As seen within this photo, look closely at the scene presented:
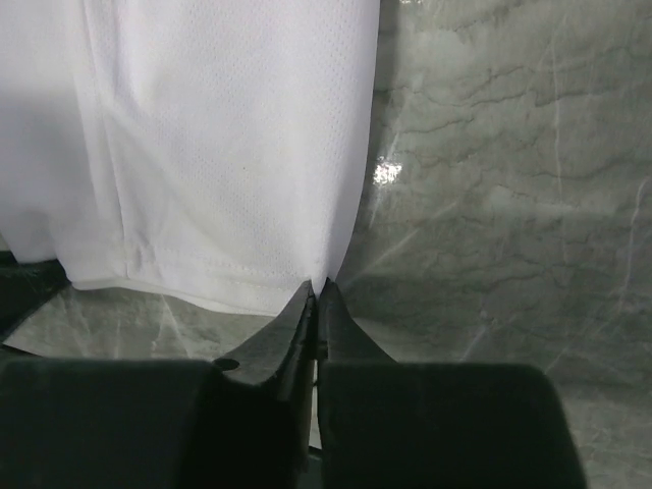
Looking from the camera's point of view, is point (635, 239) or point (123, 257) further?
point (123, 257)

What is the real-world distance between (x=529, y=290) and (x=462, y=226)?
0.029 meters

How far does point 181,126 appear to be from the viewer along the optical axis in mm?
143

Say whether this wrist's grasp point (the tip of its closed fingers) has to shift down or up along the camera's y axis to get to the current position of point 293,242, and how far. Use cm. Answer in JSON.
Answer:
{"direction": "up", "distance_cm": 1.8}

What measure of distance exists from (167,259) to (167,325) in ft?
0.143

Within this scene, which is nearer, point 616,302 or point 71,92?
point 616,302

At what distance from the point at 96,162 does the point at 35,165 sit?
35 millimetres

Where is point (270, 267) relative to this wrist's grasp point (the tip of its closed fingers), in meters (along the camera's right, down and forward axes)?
(-0.019, -0.009, 0.004)

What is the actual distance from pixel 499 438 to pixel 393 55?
0.105 meters

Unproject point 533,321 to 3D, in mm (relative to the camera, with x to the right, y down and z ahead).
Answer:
(63, 25, 126)

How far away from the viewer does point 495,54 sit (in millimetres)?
102

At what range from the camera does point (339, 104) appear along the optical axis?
11.9 cm

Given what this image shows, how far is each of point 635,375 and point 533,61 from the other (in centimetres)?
9.8

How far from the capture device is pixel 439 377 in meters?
0.033

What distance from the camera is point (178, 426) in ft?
0.101

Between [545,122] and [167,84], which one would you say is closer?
[545,122]

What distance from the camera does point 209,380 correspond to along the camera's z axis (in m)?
0.034

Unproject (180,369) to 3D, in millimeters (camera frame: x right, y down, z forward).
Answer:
(-13, 11, 34)

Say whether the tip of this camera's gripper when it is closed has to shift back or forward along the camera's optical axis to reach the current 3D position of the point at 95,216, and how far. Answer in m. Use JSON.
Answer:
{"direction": "forward", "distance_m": 0.031}

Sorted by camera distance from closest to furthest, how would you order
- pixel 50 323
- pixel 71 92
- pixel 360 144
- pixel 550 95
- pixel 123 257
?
pixel 550 95 → pixel 360 144 → pixel 71 92 → pixel 123 257 → pixel 50 323

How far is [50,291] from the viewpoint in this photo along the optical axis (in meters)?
0.202

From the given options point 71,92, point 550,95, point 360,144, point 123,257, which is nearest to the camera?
point 550,95

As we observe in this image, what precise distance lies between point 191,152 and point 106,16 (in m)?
0.054

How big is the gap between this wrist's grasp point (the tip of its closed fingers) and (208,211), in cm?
5.3

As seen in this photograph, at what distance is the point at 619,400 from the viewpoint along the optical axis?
12.5 centimetres

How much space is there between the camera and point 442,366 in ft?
0.111

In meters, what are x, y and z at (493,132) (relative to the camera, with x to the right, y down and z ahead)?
(0.044, -0.030, 0.109)
